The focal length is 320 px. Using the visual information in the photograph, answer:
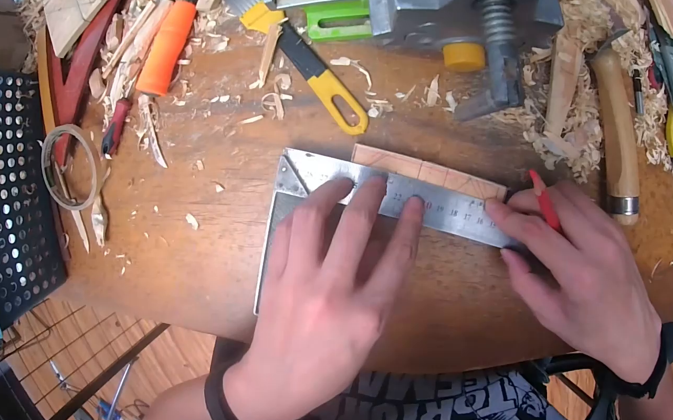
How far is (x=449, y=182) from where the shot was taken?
202mm

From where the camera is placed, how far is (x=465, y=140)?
20.7 centimetres

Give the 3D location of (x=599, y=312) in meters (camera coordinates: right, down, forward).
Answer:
(0.145, 0.052, 0.126)

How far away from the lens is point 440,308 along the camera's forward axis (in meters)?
0.233

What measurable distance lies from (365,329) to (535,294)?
0.117m

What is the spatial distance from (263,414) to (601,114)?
32.7 centimetres

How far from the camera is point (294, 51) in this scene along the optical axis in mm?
207

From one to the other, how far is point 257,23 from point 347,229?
16.6 cm

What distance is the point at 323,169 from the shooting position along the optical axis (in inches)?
8.43

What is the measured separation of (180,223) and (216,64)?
13.1 cm

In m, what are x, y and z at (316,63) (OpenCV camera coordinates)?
(-0.013, -0.102, 0.207)

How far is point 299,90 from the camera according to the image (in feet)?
0.705

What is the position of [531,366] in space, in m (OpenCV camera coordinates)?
(0.234, 0.180, 0.298)

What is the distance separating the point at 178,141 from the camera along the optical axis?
0.232 meters

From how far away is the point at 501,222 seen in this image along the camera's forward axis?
18.2 centimetres

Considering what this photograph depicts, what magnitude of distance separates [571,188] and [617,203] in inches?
2.81

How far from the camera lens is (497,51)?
0.092m

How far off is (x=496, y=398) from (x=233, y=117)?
0.308 metres
